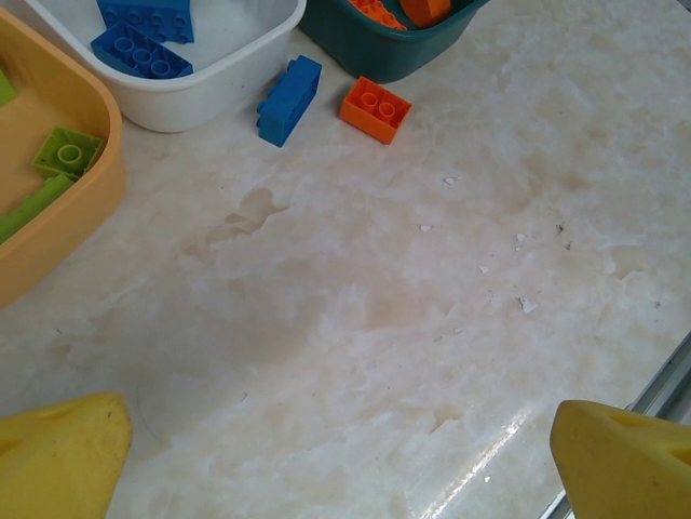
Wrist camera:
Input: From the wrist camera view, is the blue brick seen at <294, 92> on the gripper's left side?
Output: Yes.
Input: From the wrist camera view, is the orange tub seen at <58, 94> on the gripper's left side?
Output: Yes.
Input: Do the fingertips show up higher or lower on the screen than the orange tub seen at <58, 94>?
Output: Lower.
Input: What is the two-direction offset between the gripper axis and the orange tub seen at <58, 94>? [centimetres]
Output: Left: 18.4 centimetres; up: 5.1 centimetres.
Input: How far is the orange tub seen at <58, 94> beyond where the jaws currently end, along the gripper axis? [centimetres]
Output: 22.2 centimetres.
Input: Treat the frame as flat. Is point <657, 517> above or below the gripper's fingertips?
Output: Below.
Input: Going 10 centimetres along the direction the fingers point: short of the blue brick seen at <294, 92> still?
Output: Yes.
